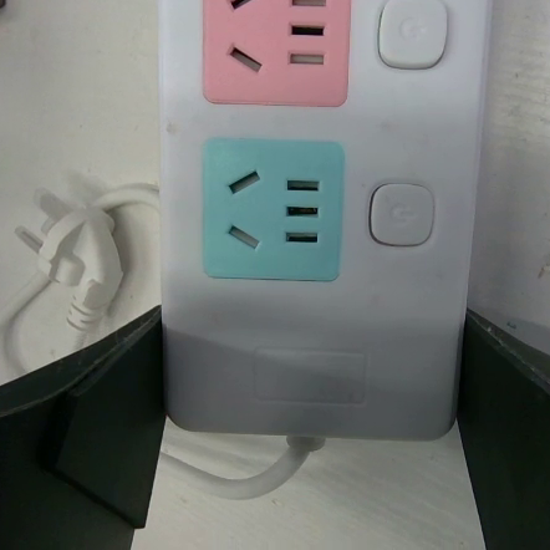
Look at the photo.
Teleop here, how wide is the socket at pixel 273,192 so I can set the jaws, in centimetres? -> 3
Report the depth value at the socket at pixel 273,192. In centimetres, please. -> 12
